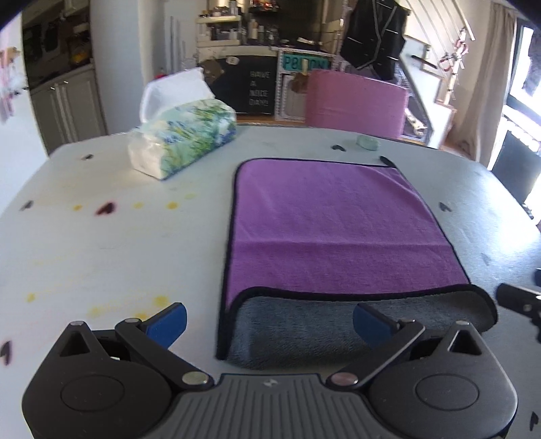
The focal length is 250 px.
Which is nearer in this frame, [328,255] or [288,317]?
[288,317]

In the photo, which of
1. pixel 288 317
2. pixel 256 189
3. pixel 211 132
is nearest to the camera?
pixel 288 317

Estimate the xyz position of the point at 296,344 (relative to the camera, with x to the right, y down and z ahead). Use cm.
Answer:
(2.0, 7.3, 17.6)

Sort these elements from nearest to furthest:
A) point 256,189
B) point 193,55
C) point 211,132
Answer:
point 256,189
point 211,132
point 193,55

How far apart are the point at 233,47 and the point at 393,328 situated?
1.96m

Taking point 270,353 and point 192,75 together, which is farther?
point 192,75

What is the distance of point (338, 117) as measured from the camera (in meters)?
1.49

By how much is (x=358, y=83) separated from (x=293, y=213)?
1.56 metres

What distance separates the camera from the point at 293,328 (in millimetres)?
185

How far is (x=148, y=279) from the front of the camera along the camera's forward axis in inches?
8.93

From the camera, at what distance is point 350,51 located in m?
1.28

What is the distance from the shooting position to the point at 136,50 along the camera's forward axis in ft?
3.96

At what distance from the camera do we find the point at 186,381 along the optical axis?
0.198 ft

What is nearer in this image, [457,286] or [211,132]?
[457,286]

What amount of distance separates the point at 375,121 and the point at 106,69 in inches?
81.29

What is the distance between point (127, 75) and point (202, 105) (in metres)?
1.73

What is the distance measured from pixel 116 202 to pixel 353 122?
1.64m

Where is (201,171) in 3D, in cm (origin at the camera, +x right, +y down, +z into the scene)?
(-10.2, -11.1, 35.6)

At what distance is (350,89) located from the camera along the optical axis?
1.36 m

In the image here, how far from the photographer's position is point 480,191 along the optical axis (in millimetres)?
410

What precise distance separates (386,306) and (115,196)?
1.201ft

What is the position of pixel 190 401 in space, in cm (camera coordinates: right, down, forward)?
(-2.0, 3.9, 5.3)

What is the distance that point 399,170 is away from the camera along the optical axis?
0.40m
